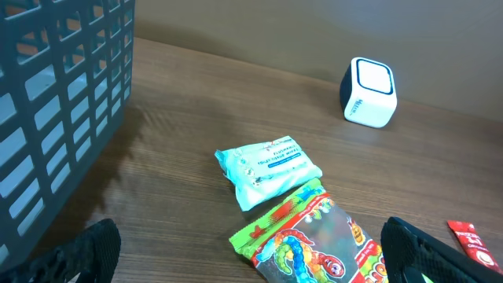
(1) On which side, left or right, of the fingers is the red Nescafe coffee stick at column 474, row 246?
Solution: right
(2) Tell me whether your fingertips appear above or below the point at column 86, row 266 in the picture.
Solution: above
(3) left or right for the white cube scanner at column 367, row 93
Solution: right
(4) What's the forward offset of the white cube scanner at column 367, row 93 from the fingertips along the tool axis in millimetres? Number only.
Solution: 383
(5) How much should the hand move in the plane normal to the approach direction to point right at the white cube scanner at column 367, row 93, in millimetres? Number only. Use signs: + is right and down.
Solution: 208, 51
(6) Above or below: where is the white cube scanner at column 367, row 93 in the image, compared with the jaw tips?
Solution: above
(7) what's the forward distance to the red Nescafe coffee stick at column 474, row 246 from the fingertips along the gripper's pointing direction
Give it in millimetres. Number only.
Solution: 152
